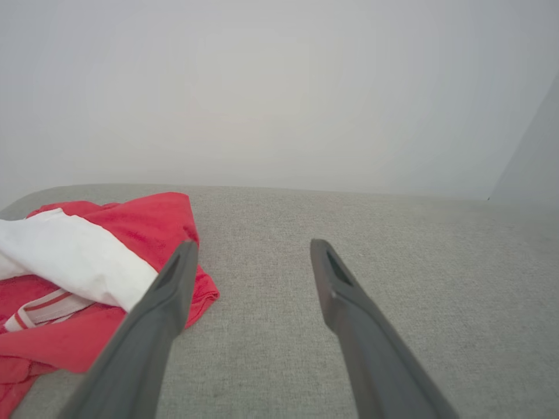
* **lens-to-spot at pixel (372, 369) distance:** 2.5 inches
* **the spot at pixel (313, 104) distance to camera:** 21.9 inches
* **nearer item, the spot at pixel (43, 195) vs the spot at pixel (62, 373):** the spot at pixel (62, 373)
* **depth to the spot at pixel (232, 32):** 18.1 inches
